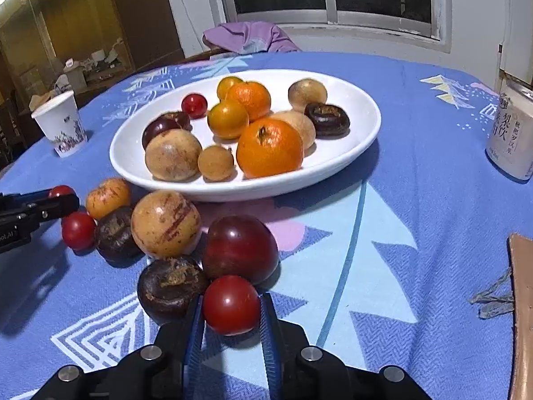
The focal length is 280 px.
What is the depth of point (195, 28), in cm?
116.5
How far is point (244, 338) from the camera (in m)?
0.134
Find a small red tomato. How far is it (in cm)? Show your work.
Location: (231, 303)
Edge pixels: (231, 275), (231, 335)
Size in pixels = 335 - 275 = 60 px
Actual size: about 2.7 cm
Depth = focal length * actual size / size in pixels = 280 * 2.7 / 60 = 12.6 cm
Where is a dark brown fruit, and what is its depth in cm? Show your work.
Location: (169, 283)
Edge pixels: (145, 311), (195, 262)
Size in pixels = sqrt((195 - 145)^2 + (311 - 262)^2) = 70 px
Actual size: about 3.8 cm
Depth = focal length * actual size / size in pixels = 280 * 3.8 / 70 = 15.2 cm
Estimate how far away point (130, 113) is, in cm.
40.7
